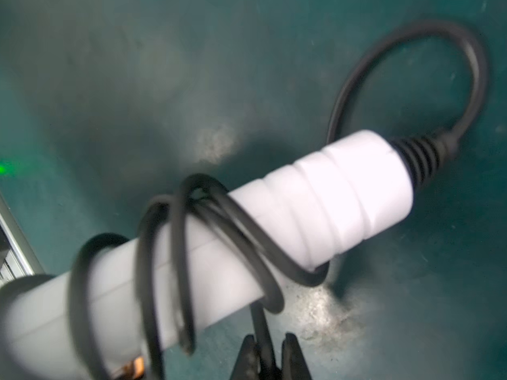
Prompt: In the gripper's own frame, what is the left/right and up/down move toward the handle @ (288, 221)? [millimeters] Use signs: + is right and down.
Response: 6, -45

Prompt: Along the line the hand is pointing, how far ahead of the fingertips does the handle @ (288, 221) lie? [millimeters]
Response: 7

